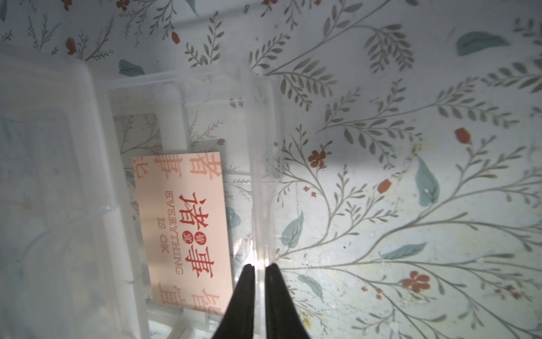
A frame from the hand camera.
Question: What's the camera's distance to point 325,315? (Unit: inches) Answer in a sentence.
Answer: Along the camera's viewing axis, point 325,315 is 6.2 in out.

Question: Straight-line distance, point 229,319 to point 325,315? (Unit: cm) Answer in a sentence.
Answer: The segment joining point 229,319 and point 325,315 has a length of 13.4 cm.

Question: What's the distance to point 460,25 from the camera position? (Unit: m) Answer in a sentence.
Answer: The camera is separated from point 460,25 by 0.108 m.

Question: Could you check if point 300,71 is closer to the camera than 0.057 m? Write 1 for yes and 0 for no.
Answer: 0

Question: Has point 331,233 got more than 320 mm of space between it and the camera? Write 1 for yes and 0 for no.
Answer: 0

